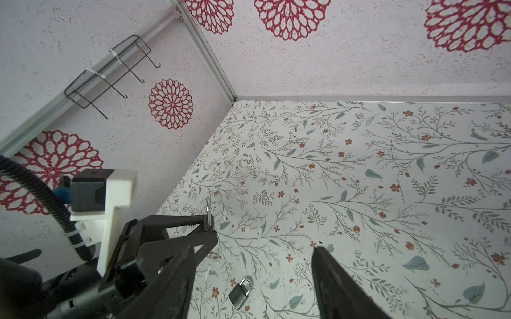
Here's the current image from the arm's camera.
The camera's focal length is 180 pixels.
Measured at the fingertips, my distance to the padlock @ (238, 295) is 0.33 metres.
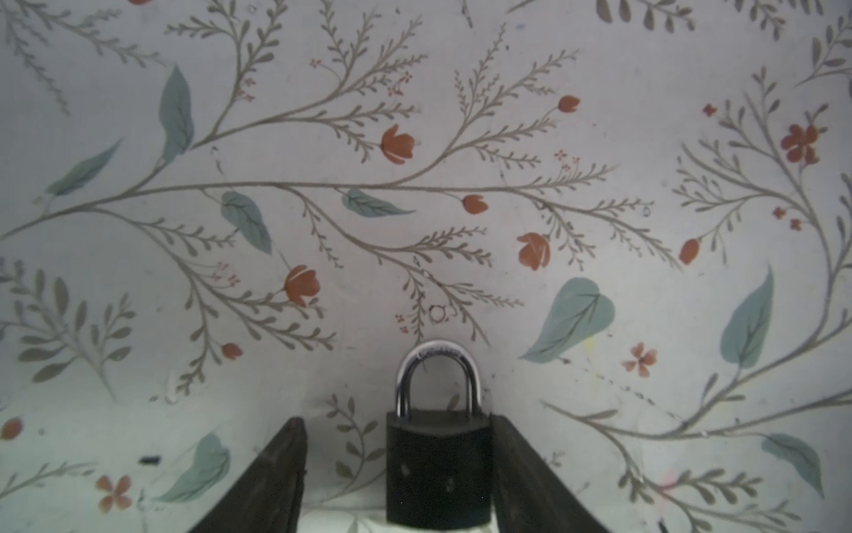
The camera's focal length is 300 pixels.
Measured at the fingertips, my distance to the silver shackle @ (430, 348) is 0.03 metres.
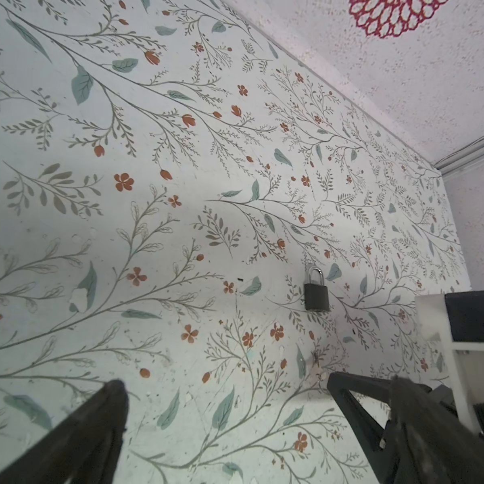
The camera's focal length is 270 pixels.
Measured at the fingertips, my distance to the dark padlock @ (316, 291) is 0.23 metres.
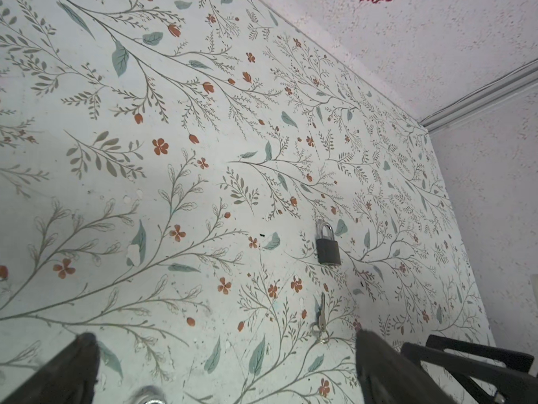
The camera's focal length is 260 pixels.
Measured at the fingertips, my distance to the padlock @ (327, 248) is 0.26 metres.
